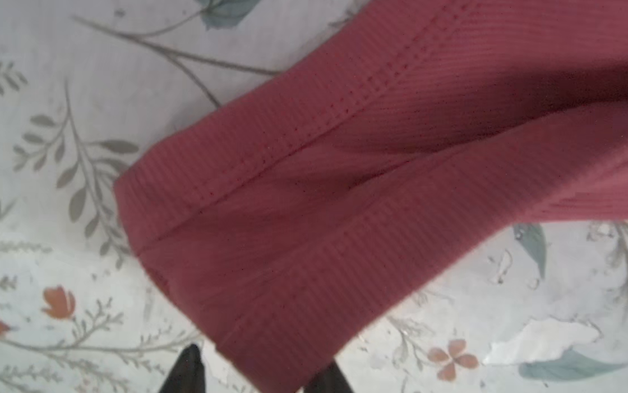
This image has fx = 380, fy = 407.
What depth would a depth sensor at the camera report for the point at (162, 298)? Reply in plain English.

The camera sees the point at (162, 298) at a depth of 11.8 centimeters.

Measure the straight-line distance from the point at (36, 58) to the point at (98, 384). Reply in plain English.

Straight-line distance, the point at (36, 58) to the point at (98, 384): 10.2 centimeters.

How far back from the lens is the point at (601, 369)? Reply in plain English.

From the lens, the point at (601, 369) is about 13.4 centimeters away.

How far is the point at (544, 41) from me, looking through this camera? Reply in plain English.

The point at (544, 41) sits 9.4 centimeters from the camera.

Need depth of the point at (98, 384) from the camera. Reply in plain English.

In this image, the depth of the point at (98, 384) is roughly 12.7 centimeters.

